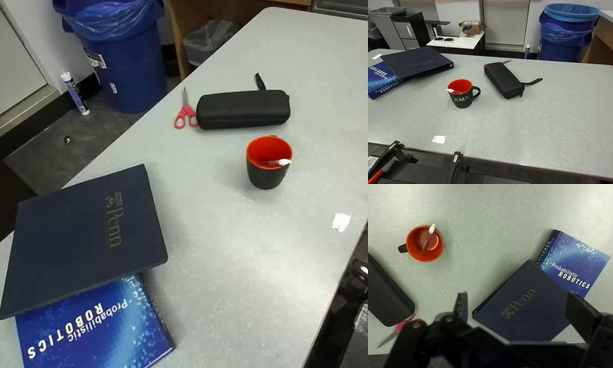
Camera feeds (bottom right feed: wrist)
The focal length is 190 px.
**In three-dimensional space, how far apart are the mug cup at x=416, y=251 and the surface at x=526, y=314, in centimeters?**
37.5

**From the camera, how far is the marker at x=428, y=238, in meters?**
0.463

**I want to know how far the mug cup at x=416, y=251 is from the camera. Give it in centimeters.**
49.1

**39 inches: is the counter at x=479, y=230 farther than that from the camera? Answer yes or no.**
no

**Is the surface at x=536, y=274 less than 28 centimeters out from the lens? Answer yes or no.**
no

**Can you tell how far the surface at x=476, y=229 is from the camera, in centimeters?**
54.4

